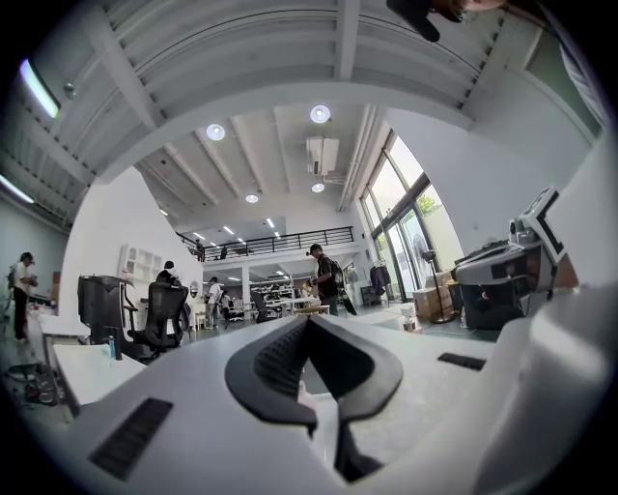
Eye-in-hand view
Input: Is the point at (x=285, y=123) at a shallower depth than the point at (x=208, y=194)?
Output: Yep.
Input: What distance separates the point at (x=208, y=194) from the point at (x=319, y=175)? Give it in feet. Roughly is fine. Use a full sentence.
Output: The direct distance between the point at (x=208, y=194) and the point at (x=319, y=175) works out to 19 feet.
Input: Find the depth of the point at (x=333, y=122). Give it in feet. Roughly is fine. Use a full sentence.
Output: From the lens, the point at (x=333, y=122) is about 13 feet away.
